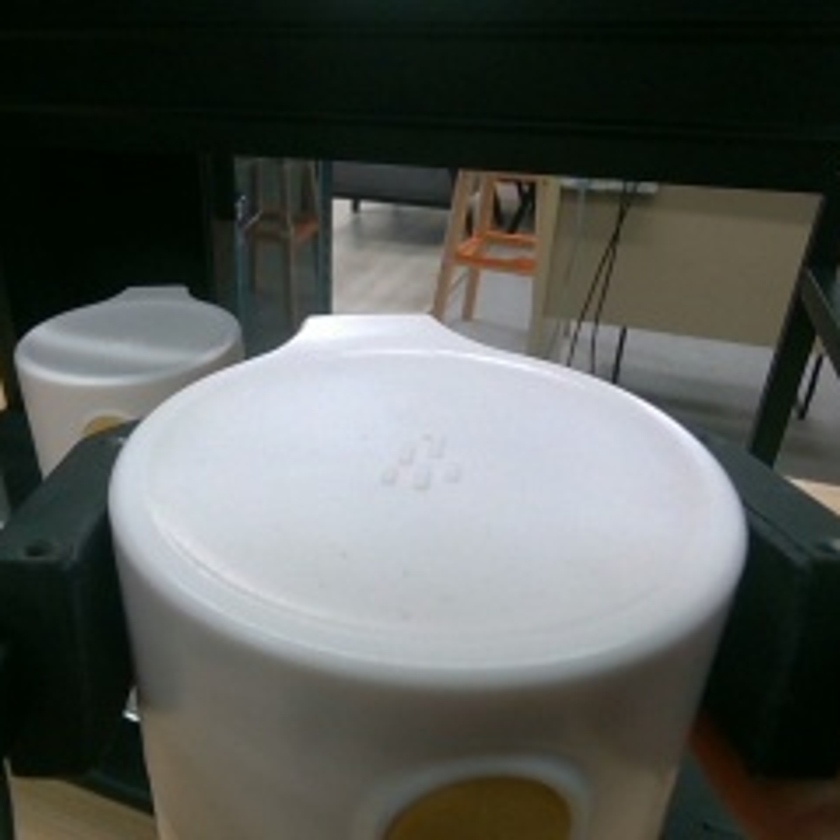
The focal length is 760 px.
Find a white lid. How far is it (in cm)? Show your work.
Location: (407, 502)
Edges: (148, 417), (723, 608)
Span in the image = √((723 − 148)² + (608 − 417)²) = 606 px
True span ≈ 5.1 cm
Depth = focal length × true span ÷ span in the image = 760 × 5.1 ÷ 606 = 6.4 cm
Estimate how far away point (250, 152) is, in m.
0.320
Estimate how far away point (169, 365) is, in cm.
18.7
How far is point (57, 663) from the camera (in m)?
0.064
